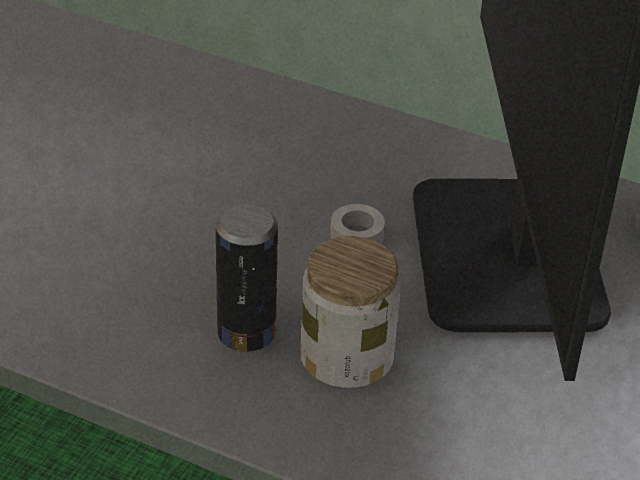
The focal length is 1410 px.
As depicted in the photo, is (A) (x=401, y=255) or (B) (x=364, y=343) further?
(A) (x=401, y=255)

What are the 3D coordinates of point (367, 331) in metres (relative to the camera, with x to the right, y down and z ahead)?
(0.040, 0.077, 1.181)

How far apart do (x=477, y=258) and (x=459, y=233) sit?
0.129ft

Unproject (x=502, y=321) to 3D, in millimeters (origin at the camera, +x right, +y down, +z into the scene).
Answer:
(167, 75, 1286)

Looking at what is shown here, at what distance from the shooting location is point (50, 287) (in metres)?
1.31

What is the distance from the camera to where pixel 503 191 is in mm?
1433

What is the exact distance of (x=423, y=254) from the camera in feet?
4.44

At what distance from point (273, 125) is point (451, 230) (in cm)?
25.5

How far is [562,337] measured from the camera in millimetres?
1106

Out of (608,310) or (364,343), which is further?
(608,310)

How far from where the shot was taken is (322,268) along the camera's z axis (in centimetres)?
117.8

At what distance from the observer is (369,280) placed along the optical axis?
1169 mm

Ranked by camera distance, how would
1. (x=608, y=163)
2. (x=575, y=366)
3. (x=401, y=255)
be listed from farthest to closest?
1. (x=401, y=255)
2. (x=575, y=366)
3. (x=608, y=163)

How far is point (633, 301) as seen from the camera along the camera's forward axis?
4.356ft

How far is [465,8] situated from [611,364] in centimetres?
68.0

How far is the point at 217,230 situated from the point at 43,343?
0.20m

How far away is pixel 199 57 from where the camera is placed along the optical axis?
161.9 centimetres
